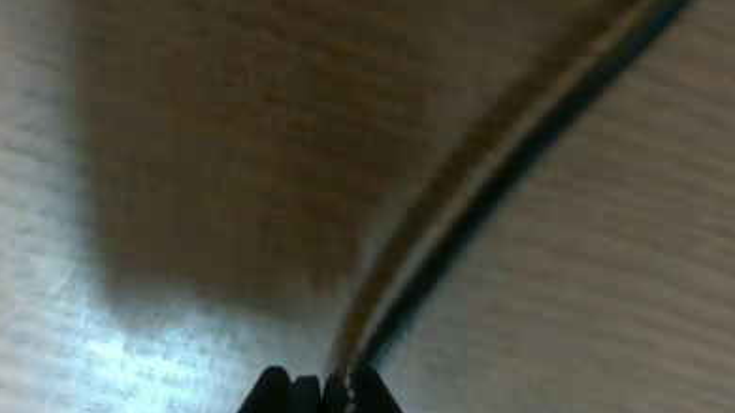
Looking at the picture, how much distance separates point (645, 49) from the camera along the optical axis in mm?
108

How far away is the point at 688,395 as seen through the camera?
0.445 feet

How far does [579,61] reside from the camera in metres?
0.107

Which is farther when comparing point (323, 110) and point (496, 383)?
point (496, 383)

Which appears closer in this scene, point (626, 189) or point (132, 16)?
point (132, 16)

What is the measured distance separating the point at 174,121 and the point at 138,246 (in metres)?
0.024

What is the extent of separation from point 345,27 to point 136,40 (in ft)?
0.111

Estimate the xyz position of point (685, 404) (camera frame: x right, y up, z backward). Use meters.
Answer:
(0.067, -0.042, -0.137)

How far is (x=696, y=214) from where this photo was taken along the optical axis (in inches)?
4.76

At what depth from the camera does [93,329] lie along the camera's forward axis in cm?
11.1

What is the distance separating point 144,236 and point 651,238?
0.311 feet

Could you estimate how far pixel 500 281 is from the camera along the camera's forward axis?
120 mm

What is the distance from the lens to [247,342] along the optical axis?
116mm

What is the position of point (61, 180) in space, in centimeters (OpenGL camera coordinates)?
(-5.2, 0.4, -10.1)

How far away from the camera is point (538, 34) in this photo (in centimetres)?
10.4

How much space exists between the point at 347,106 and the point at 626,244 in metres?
0.060

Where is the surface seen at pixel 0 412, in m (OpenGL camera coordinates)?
(-0.071, -0.040, -0.114)

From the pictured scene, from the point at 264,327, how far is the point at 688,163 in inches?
3.32

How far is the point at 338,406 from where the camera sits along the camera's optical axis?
0.089m

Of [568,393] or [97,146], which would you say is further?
[568,393]
